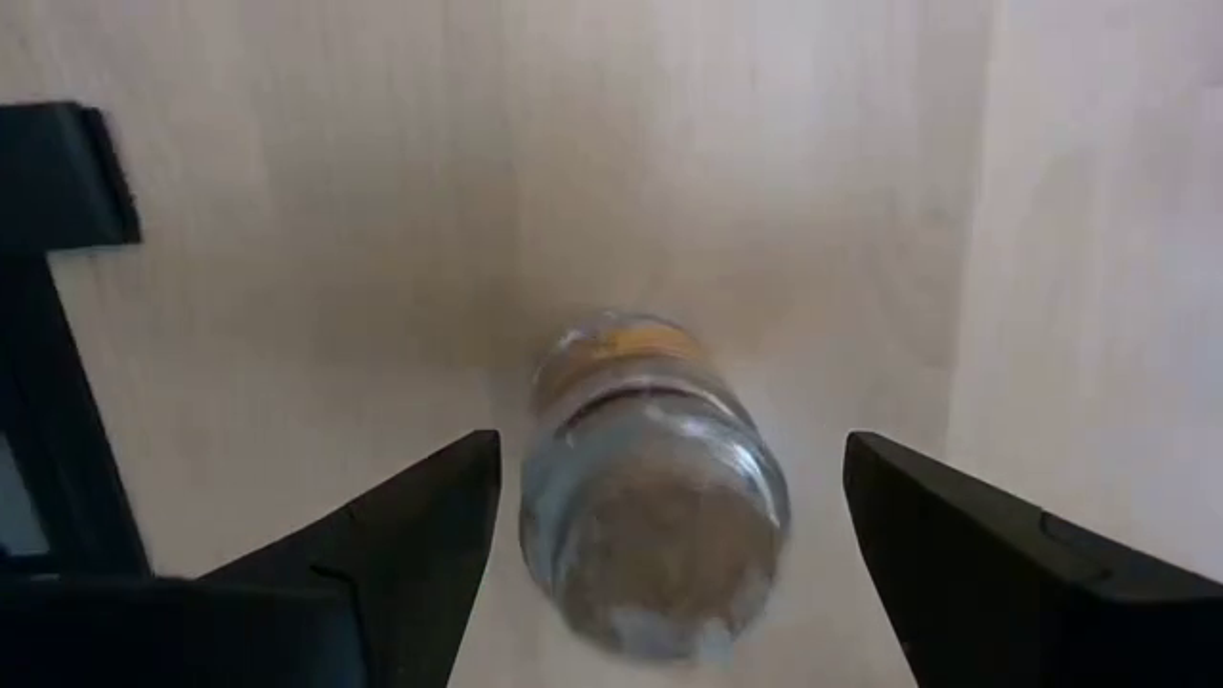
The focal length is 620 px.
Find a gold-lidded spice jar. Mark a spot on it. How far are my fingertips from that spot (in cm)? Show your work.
Where the fingertips would meet: pixel (674, 451), depth ~ 10.9 cm
Gold-lidded spice jar: pixel (656, 497), depth ~ 8.1 cm
Ahead = object depth - fingertip depth = 8.1 - 10.9 = -2.8 cm
Right of the fingertips ~ -0.5 cm
Down from the fingertips ~ 0.1 cm
Straight-line distance = sqrt(ahead**2 + right**2 + down**2) = sqrt((-2.8)**2 + (-0.5)**2 + 0.1**2) = 2.8 cm
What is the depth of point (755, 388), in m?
0.138
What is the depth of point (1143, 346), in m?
0.141
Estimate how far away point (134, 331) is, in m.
0.125
